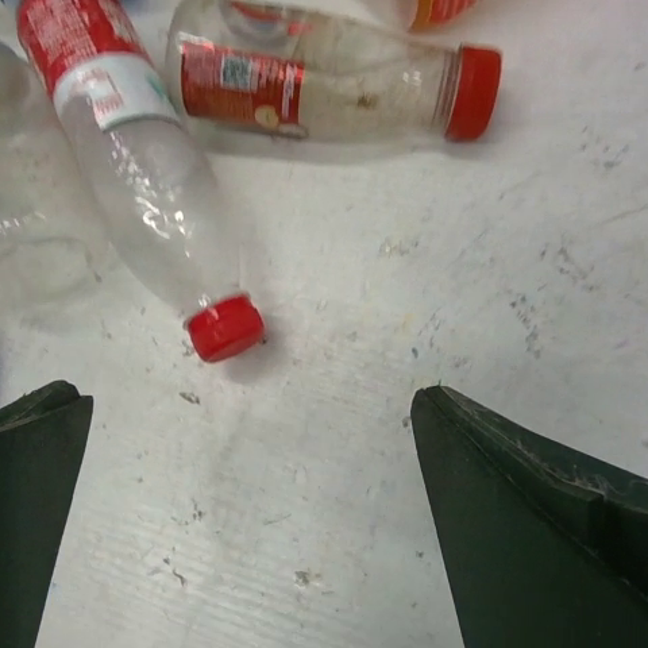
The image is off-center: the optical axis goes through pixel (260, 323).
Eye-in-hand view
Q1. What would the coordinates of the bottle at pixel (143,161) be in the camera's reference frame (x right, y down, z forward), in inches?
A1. [-2.0, -2.7, 9.8]

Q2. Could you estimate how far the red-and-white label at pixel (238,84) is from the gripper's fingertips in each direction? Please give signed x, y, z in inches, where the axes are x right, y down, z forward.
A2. [-0.3, -4.9, 4.3]

